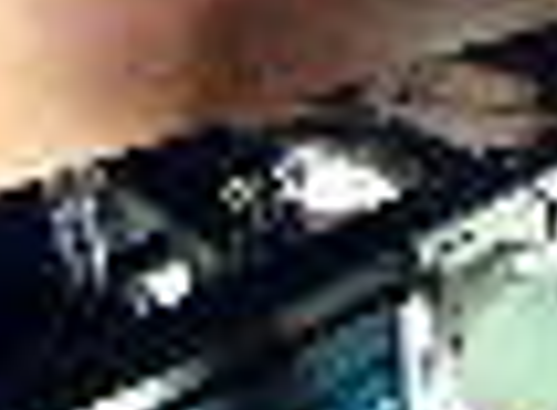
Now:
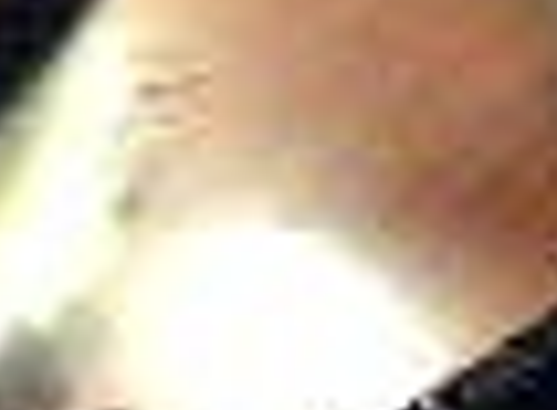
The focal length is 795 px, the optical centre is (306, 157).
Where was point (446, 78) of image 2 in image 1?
[123, 9]
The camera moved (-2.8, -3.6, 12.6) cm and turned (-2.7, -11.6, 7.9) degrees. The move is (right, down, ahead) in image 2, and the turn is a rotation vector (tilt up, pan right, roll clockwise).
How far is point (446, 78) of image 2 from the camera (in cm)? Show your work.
Match in image 1: (123, 9)
Lens distortion: small
With the camera's turn undone = (123, 9) rotated by (2.7, 11.6, -7.9) degrees = (265, -10)
Shift in x = 265 - 446 = -181 px
Pixels from centre = 265 - 306 = -41 px
Depth = (focal length × move right - pixels from centre × move ahead) / shift = (795 × (-2.8) - (-41) × 12.6) / (-181) = (-2226 - (-516.6)) / (-181) = -1709.4 / (-181) = 9.4 cm
